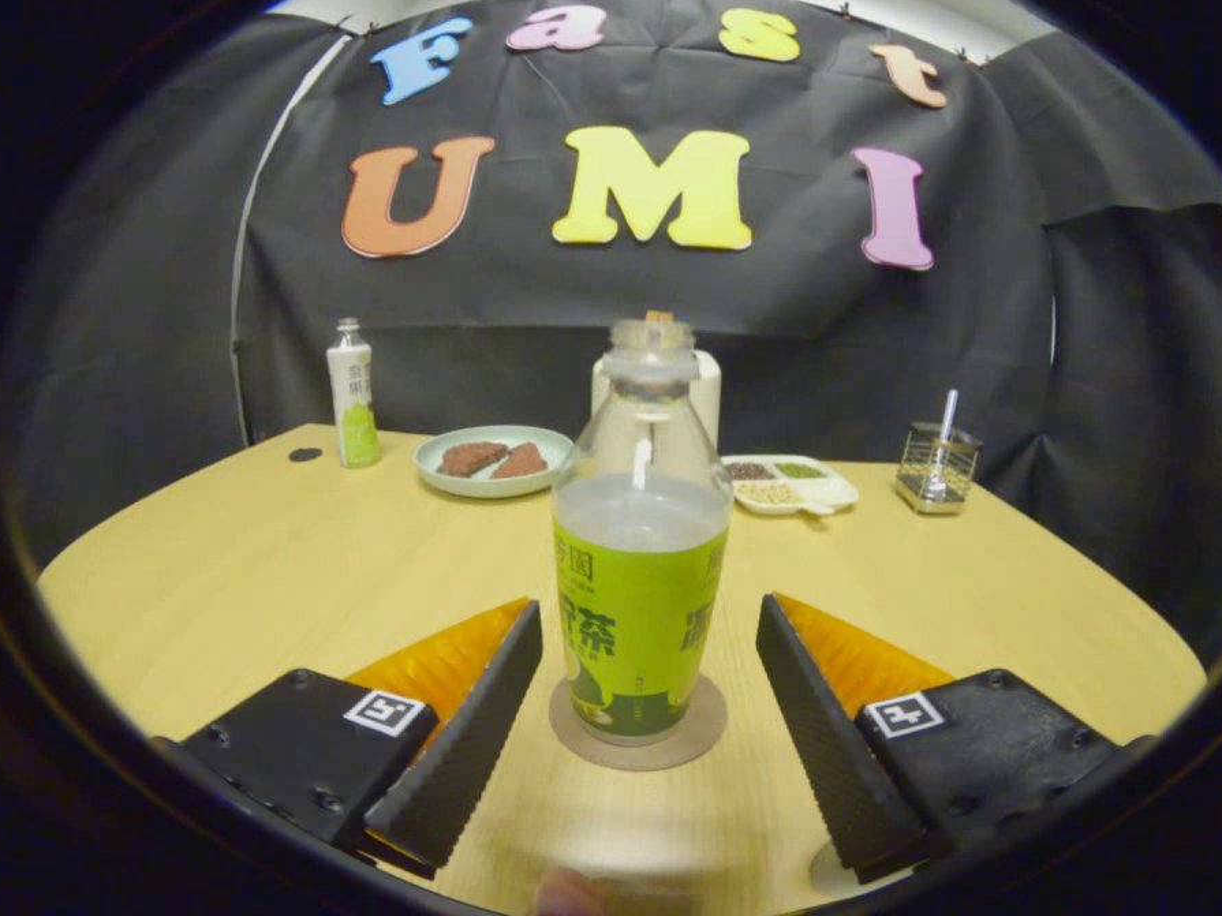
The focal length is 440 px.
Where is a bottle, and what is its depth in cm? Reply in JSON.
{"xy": [642, 488], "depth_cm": 12.6}
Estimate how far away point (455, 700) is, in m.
0.077
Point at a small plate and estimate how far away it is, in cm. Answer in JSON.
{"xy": [478, 488], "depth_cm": 41.0}
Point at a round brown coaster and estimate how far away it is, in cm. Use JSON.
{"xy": [691, 736], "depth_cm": 16.4}
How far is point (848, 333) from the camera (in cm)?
67.4
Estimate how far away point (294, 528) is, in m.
0.302
